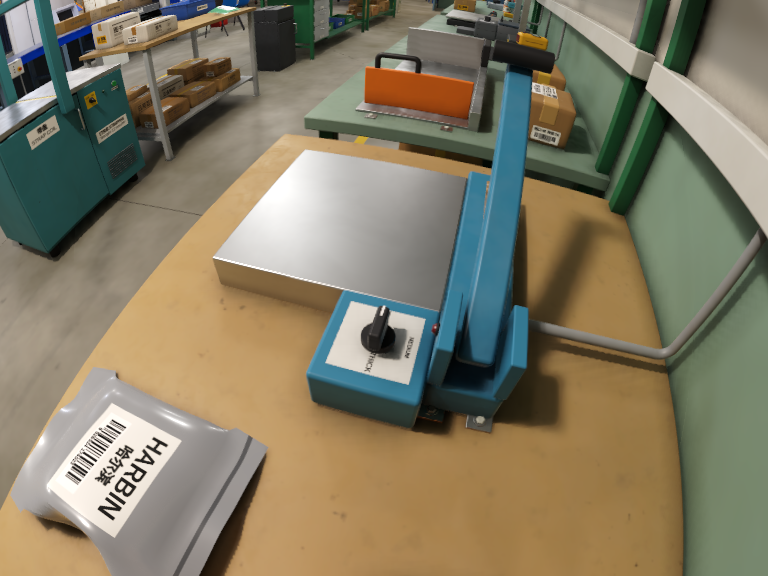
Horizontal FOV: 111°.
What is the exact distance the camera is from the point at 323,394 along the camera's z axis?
37.2cm

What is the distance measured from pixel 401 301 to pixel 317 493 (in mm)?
220

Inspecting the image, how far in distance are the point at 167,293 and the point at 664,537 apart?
0.680 metres

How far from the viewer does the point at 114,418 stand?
1.079 feet

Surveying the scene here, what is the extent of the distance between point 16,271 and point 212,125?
6.068 feet

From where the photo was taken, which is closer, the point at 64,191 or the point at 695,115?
the point at 695,115

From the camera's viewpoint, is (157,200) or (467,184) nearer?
(467,184)

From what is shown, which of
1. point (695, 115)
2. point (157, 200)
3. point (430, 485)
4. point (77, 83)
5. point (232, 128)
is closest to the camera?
point (430, 485)

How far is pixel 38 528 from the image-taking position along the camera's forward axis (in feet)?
0.814

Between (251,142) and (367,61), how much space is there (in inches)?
94.56

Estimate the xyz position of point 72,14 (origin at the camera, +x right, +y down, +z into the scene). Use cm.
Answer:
(-645.8, -567.0, 495.0)

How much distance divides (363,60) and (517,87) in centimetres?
448.5

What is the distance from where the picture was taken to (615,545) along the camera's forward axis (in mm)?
291

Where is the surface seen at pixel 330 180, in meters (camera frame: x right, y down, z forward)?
(-0.083, -0.167, 0.594)

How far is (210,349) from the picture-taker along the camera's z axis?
43.1 cm

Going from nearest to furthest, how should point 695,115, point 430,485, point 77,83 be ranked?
point 430,485 → point 695,115 → point 77,83

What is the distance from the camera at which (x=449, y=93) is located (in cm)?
85.9

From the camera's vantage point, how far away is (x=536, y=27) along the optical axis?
225.1cm

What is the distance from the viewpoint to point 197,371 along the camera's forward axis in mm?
409

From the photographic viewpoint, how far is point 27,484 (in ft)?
0.827

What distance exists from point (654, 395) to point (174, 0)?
26.870ft

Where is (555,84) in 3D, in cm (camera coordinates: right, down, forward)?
(49.8, -59.1, 97.0)

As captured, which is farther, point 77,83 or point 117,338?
point 77,83
